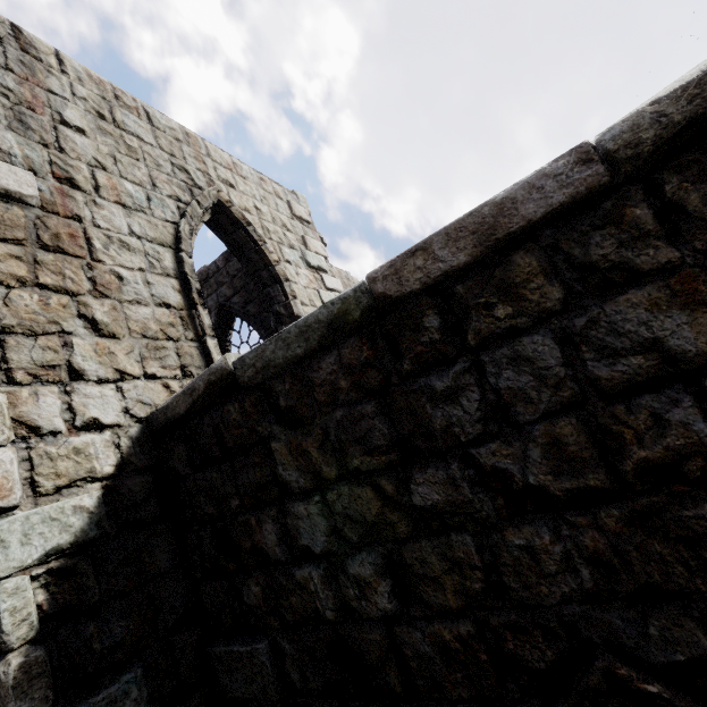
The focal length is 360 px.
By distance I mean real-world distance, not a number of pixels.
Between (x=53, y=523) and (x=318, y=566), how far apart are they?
5.95 ft

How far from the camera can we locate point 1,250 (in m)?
2.88

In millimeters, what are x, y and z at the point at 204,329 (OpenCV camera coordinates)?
(-1702, -271, 4140)

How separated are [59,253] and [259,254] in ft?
9.93

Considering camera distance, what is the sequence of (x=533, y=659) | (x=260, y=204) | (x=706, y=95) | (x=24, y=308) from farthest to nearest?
(x=260, y=204)
(x=24, y=308)
(x=533, y=659)
(x=706, y=95)

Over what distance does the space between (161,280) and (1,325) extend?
158 centimetres

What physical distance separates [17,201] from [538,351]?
424 cm

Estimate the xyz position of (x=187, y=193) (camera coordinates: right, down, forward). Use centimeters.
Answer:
(-231, -223, 506)

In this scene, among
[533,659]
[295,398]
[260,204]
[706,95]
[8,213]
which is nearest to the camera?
[706,95]

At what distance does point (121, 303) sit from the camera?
354cm

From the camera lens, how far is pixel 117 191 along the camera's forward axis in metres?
4.07

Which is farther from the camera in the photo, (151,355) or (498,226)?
(151,355)

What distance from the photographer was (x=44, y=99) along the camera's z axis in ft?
12.5

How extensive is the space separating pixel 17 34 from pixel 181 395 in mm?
4402

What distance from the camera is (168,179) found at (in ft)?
15.9

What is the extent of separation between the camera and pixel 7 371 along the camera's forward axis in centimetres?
258

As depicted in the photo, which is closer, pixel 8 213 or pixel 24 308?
pixel 24 308

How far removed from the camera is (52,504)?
8.13ft

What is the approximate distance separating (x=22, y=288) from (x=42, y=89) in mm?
2545

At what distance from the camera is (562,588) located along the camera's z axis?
5.57 feet

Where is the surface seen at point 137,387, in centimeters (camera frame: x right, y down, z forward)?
(-199, 31, 332)

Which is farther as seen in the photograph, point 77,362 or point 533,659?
point 77,362

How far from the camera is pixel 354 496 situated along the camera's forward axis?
2.24 metres
